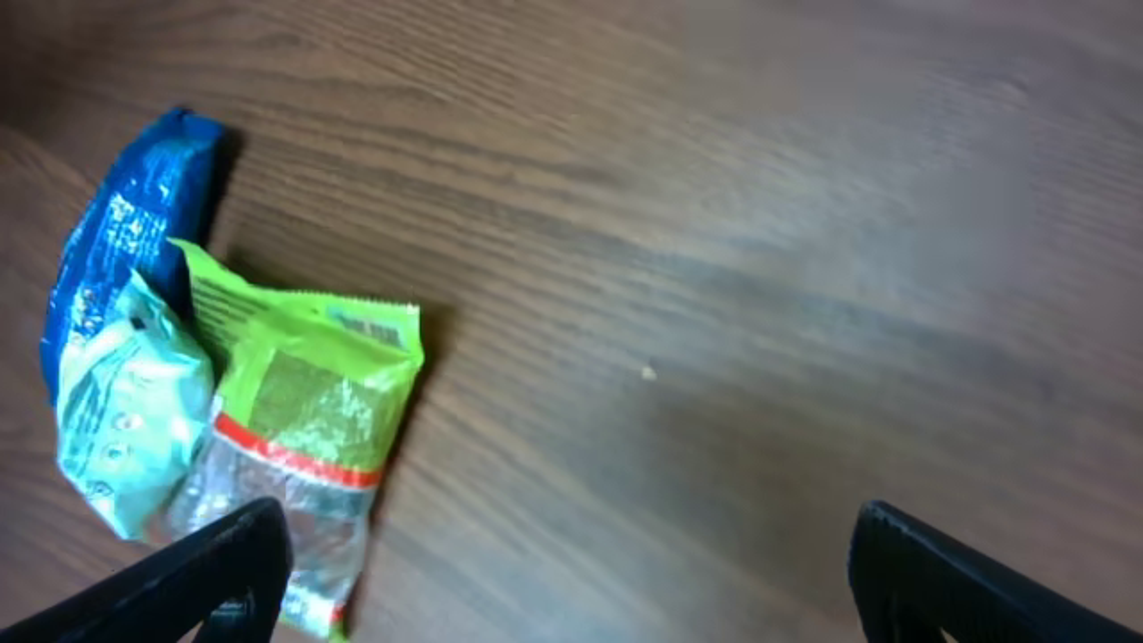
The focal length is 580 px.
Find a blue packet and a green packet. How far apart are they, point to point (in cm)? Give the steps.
Blue packet: pixel (149, 204), depth ~ 28.5 cm
Green packet: pixel (318, 354), depth ~ 25.4 cm
Difference across the image ~ 12.2 cm
Depth difference = 28.5 - 25.4 = 3.1 cm
Straight-line distance = sqrt(difference across the image**2 + depth difference**2) = sqrt(12.2**2 + 3.1**2) = 12.6 cm
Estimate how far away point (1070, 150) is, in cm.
19.5
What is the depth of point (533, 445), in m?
0.256
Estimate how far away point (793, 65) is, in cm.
22.3
